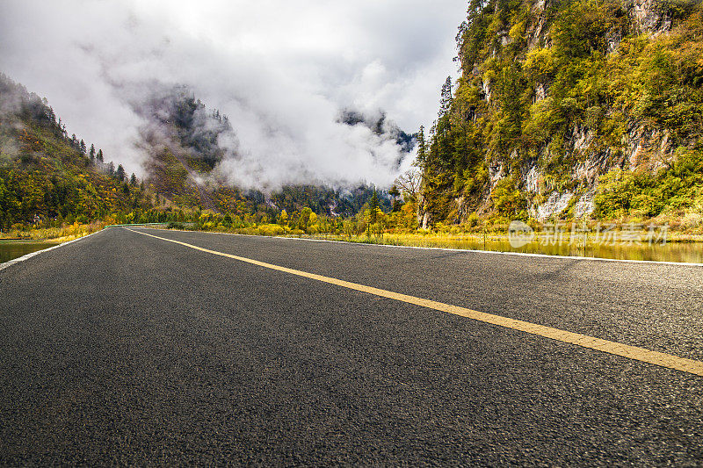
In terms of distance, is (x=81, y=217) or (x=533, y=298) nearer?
(x=533, y=298)

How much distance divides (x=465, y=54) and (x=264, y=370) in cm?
5618

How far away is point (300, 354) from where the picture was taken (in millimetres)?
1662

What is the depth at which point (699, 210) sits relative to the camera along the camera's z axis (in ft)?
50.7

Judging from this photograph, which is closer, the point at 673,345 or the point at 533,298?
the point at 673,345

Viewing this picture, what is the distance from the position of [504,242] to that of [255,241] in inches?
563

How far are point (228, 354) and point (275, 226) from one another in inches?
1122

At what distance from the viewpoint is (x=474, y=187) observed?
117 feet

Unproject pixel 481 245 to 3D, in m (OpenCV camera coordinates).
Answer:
(6.32, 0.56, 13.84)

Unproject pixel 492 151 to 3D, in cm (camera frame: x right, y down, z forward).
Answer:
(1700, -996, 3425)

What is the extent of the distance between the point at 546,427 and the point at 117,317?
3156mm

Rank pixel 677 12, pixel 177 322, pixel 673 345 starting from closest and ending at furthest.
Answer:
pixel 673 345, pixel 177 322, pixel 677 12

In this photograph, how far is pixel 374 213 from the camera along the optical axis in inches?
2394

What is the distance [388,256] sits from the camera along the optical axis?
19.8 feet

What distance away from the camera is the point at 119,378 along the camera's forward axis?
1461mm

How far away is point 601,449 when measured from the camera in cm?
89

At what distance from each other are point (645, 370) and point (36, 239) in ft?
113

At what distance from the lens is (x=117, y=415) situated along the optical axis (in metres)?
1.16

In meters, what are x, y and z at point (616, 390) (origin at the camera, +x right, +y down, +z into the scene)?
(1.12, 0.66, 1.20)

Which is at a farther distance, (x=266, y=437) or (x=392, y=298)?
(x=392, y=298)

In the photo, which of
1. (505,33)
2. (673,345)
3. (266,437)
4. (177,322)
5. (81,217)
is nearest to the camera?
(266,437)

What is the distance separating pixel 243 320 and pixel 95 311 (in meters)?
1.64

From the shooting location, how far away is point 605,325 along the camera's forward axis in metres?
1.96
